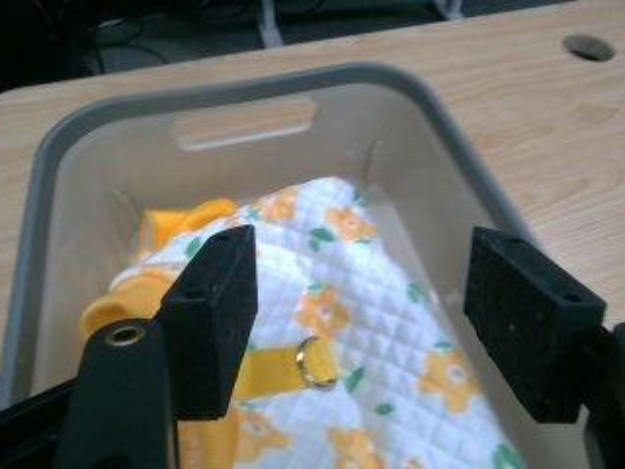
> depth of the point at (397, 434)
Roughly 17.8 cm
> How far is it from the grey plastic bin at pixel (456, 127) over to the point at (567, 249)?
Roughly 13.1 cm
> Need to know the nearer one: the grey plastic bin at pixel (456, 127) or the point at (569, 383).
The point at (569, 383)
